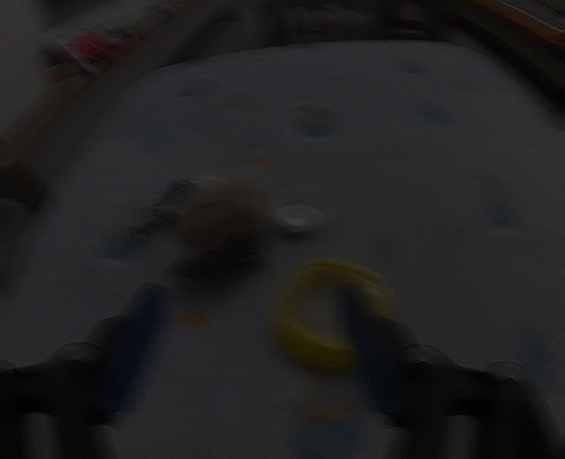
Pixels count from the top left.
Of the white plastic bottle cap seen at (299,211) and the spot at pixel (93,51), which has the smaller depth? The white plastic bottle cap seen at (299,211).
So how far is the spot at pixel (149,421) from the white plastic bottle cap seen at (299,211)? Approximately 20.0 centimetres.
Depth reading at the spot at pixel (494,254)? Approximately 21.3 centimetres.
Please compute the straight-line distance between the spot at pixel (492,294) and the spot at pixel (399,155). Approximately 16.8 centimetres.
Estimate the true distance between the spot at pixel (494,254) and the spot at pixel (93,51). Approximately 144.4 centimetres.
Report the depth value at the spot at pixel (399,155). Approximately 30.1 centimetres.
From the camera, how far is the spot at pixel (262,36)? Approximately 212.1 centimetres.
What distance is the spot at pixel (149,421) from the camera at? Approximately 16.7 centimetres.
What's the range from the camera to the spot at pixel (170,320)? Approximately 21.6 centimetres.
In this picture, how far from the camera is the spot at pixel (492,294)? Approximately 19.3 centimetres.
